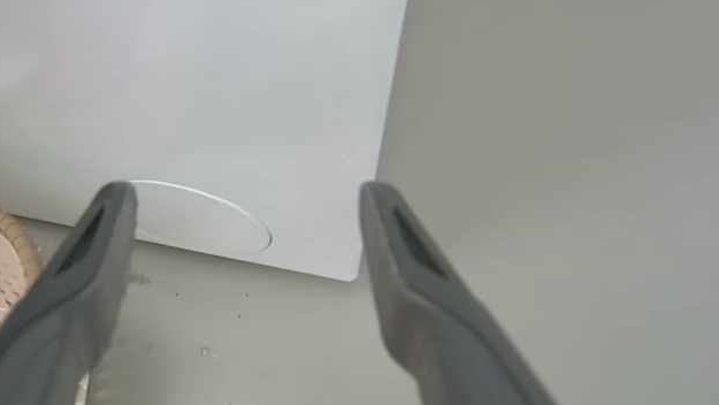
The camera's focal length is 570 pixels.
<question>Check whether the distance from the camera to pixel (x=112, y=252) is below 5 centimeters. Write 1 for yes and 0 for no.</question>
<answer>0</answer>
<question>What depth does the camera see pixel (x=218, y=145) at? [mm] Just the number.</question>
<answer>265</answer>
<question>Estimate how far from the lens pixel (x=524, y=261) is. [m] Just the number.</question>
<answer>0.465</answer>
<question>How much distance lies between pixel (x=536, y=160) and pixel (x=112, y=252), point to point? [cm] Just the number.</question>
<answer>46.3</answer>
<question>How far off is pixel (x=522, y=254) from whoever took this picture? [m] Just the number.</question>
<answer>0.467</answer>
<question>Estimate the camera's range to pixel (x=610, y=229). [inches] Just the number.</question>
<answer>19.0</answer>
